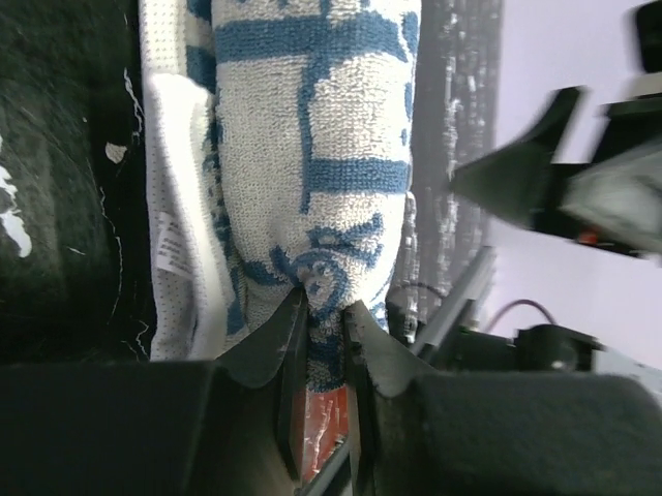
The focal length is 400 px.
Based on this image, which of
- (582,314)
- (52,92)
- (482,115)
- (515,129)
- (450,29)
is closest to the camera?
(52,92)

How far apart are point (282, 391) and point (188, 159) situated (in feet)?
0.241

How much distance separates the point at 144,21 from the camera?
0.359ft

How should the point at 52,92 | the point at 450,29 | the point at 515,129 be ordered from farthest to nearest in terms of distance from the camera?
the point at 515,129, the point at 450,29, the point at 52,92

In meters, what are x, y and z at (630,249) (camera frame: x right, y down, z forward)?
(0.171, -0.001, 0.229)

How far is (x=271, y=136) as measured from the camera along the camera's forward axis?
0.122m

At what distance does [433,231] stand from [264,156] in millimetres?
298

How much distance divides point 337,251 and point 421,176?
0.245 meters

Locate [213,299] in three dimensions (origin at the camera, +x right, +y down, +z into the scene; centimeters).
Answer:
(-3.7, 1.5, 12.6)

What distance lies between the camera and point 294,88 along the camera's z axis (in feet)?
0.382

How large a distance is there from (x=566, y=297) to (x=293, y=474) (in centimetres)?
75.7

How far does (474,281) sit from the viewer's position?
2.008ft

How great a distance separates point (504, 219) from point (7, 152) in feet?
0.842

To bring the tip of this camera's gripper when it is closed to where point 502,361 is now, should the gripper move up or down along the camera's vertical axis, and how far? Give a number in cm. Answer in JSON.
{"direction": "down", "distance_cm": 10.6}

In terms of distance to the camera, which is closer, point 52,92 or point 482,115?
point 52,92

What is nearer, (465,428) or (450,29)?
(465,428)

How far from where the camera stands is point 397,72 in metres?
0.119

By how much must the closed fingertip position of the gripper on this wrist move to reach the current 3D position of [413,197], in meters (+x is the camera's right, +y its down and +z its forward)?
(0.069, -0.064, 0.185)

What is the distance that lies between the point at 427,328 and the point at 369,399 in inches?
14.63

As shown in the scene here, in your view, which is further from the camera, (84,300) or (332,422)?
(332,422)

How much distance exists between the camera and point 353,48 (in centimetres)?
11.2

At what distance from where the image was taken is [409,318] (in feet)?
1.181

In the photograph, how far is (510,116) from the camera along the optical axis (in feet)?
2.174

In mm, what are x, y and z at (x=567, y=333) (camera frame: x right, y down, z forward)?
(261, 91, 445)

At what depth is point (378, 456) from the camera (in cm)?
6.4

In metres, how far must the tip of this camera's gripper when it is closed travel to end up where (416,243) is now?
0.219

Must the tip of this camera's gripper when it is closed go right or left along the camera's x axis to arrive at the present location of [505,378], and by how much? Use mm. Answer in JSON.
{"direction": "right", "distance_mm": 17}
